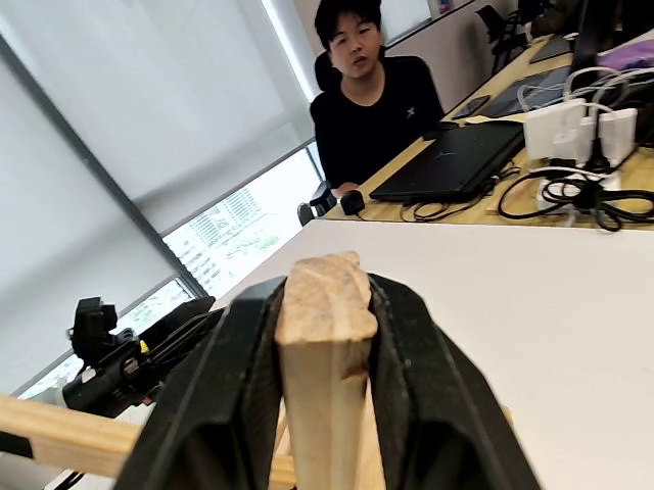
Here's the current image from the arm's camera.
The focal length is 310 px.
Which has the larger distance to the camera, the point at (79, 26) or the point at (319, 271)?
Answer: I'd go with the point at (79, 26).
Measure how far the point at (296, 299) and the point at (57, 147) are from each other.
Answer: Straight line: 1617 mm.
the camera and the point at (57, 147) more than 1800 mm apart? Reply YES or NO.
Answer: NO
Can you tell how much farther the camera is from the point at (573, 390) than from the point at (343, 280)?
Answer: Something like 170 mm.
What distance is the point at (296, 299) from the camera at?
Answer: Looks like 83 mm.
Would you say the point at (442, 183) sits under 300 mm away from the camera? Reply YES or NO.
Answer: NO
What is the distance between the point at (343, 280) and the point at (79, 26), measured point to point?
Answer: 1772 mm or so.
